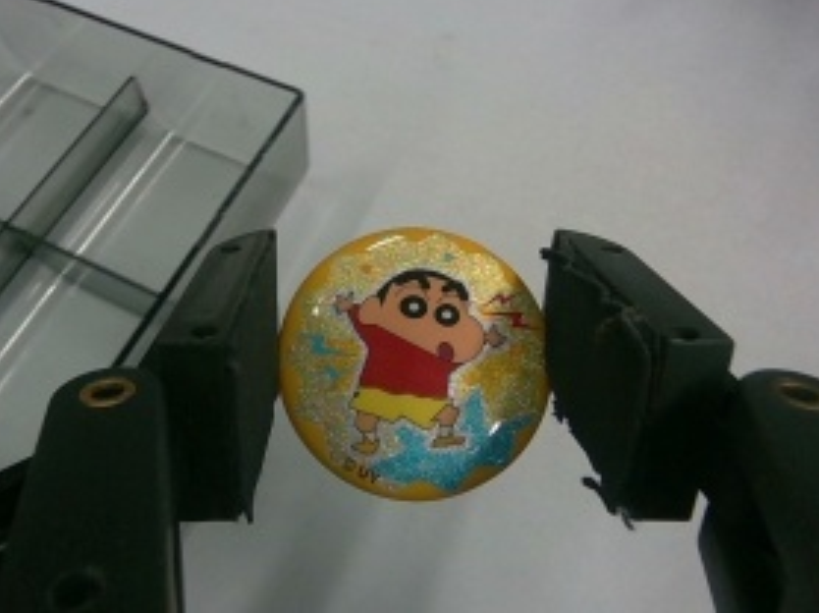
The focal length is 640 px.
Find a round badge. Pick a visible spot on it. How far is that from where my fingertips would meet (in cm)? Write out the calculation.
Where the fingertips would meet: at (408, 302), depth ≈ 11.4 cm
Round badge: at (410, 337), depth ≈ 8.9 cm
Ahead = object depth − fingertip depth = 8.9 − 11.4 = -2.5 cm
Right of the fingertips ≈ -0.2 cm
Down from the fingertips ≈ 0.3 cm
Straight-line distance = √(ahead² + right² + down²) = √((-2.5)² + (-0.2)² + 0.3²) = 2.5 cm
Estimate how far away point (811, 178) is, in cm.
20.9
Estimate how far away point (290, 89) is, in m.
0.170
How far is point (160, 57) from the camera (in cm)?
18.3
